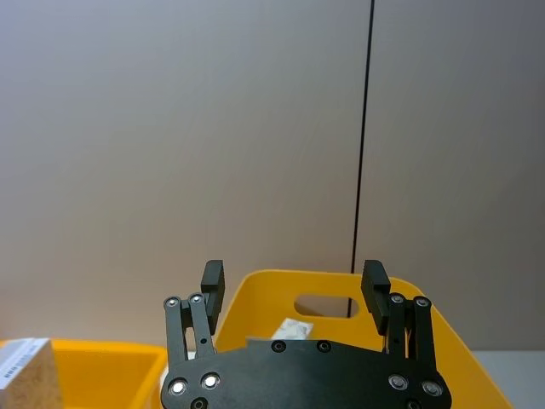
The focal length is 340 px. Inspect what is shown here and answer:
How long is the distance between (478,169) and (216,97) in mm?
325

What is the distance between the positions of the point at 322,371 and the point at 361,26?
1.218 ft

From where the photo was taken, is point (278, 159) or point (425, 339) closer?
point (425, 339)

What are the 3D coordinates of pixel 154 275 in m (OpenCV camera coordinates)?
(-0.151, 0.090, 0.422)

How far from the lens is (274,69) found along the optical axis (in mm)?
376

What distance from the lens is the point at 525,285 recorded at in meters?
0.438

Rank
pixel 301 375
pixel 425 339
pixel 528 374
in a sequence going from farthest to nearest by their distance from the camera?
1. pixel 528 374
2. pixel 425 339
3. pixel 301 375

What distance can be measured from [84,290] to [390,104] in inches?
17.37

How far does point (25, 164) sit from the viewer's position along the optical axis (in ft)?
1.267

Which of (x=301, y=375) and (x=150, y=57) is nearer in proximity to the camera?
(x=301, y=375)

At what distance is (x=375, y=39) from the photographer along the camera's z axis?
37.3 centimetres

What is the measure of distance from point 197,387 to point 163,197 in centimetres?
31.9

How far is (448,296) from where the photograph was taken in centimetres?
44.1

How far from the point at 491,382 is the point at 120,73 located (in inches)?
17.53

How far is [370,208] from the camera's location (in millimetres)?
413

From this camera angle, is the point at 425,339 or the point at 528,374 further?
the point at 528,374

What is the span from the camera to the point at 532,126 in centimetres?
39.5

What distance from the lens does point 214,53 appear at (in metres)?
0.370

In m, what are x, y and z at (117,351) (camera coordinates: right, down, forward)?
(-0.155, 0.145, 0.329)

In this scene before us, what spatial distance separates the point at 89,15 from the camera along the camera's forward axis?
35.7 cm

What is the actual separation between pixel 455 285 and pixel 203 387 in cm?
42.3

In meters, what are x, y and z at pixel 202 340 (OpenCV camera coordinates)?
(-0.028, 0.054, 0.132)

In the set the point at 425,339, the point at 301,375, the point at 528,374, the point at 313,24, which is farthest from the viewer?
the point at 528,374
